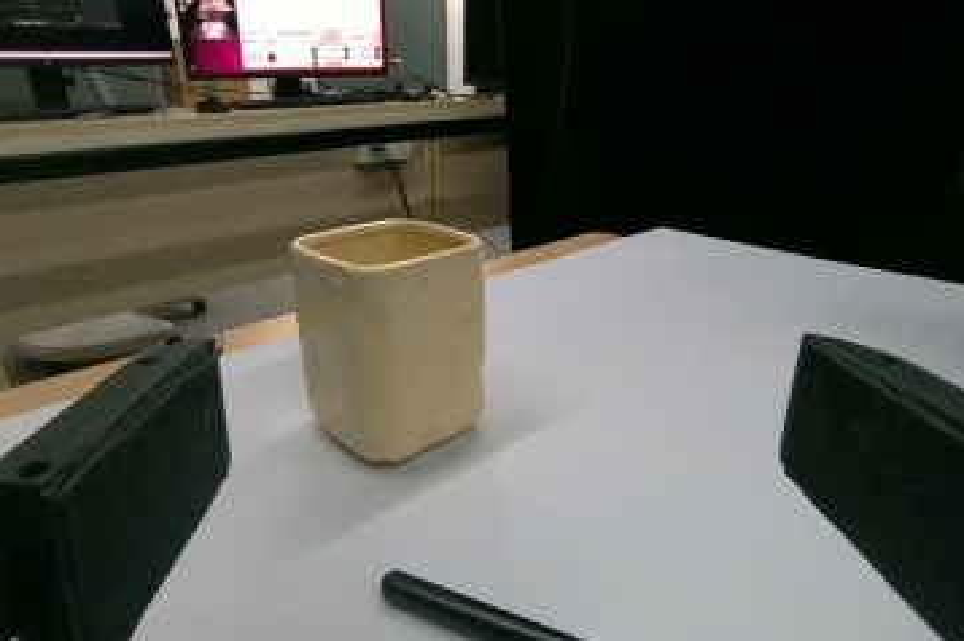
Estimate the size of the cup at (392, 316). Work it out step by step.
Physical size: about 13.4 cm
Opposite edges: (383, 223), (406, 456)
Size in pixels = sqrt((406 - 383)^2 + (456 - 223)^2) = 234 px
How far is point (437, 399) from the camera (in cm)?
29.9
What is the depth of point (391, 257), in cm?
34.8
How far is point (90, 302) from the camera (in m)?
1.323
